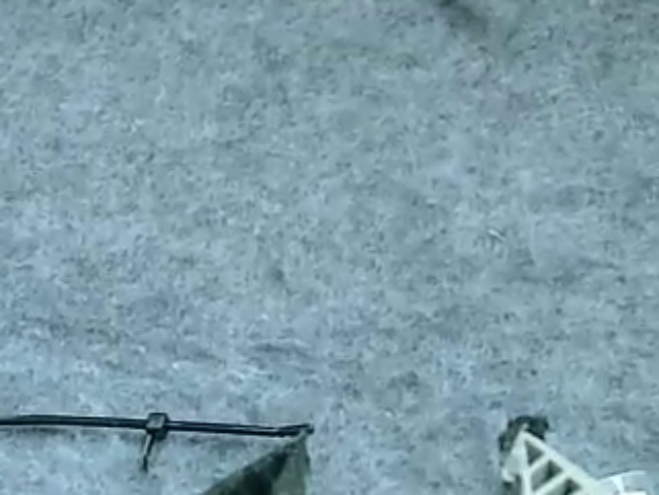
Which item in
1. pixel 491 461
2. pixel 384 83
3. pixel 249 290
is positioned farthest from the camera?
pixel 384 83

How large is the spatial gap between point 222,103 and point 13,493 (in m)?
0.108

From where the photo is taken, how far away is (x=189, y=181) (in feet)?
0.758

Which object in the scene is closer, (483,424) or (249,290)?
(483,424)

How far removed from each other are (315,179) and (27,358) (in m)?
0.080

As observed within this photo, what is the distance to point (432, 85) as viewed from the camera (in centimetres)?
23.6

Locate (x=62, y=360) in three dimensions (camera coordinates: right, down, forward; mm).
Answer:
(-62, 26, 214)

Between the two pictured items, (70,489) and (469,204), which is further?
(469,204)

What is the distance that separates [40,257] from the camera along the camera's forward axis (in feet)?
0.743

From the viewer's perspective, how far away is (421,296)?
0.210 metres

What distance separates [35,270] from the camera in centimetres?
22.5

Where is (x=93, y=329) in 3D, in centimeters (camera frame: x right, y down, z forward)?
(-5.5, 1.9, 21.6)

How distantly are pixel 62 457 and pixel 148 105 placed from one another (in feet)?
0.303

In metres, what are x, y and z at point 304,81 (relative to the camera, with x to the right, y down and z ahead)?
(-0.006, -0.042, 0.240)

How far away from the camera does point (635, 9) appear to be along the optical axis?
0.783 feet

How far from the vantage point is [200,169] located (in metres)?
0.232

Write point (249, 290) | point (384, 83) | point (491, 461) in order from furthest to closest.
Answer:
1. point (384, 83)
2. point (249, 290)
3. point (491, 461)

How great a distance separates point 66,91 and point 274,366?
9.6 cm

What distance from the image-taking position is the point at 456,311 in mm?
208

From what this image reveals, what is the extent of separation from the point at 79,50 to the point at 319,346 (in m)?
0.108

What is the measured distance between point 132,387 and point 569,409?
0.097m

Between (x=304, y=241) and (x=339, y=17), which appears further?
(x=339, y=17)

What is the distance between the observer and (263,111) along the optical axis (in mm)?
238
